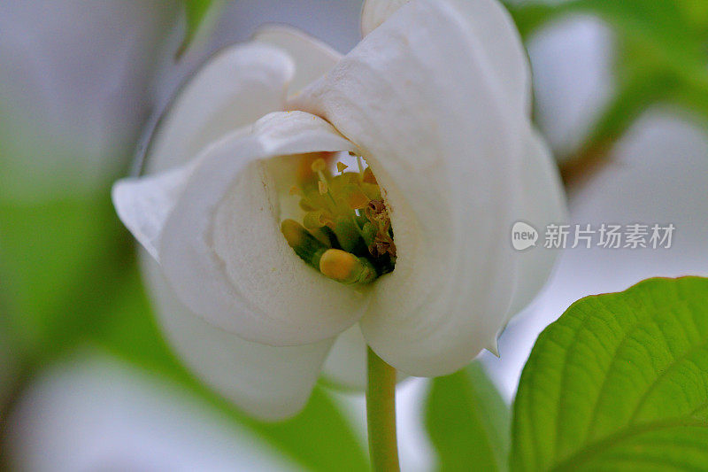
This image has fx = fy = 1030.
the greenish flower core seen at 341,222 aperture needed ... 1.0 centimetres
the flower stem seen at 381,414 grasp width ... 0.3 centimetres
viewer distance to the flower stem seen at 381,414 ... 9.8 centimetres
